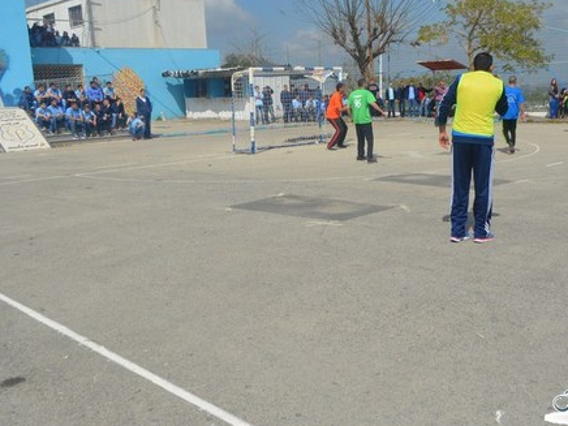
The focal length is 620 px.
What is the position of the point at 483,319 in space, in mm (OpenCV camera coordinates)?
(1485, 794, 4583)

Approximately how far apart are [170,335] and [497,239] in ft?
12.7

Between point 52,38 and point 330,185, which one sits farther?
point 52,38

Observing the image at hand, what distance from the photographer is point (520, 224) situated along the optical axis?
24.3ft

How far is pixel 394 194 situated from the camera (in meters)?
9.87

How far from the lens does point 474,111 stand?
667cm

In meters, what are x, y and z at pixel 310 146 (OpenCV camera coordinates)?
(0.84, -2.07, 19.43)

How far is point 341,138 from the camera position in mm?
18062

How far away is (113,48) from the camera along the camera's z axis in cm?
3508

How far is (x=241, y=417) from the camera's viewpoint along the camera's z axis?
3494mm

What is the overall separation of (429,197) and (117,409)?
6771 millimetres

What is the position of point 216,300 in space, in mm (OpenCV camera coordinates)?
(-571, 746, 5406)

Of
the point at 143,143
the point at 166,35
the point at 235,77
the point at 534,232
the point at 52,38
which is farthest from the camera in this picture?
the point at 166,35

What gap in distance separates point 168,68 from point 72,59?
6.46 meters

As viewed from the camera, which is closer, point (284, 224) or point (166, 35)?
point (284, 224)

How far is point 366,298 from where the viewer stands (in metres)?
5.18

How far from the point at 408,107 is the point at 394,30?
428cm

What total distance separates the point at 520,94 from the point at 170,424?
45.3ft

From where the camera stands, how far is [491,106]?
671 centimetres

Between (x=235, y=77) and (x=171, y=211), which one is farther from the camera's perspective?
(x=235, y=77)

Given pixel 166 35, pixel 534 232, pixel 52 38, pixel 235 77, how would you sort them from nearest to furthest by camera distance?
1. pixel 534 232
2. pixel 235 77
3. pixel 52 38
4. pixel 166 35

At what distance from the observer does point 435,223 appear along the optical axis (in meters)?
7.73

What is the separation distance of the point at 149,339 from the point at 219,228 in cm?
347
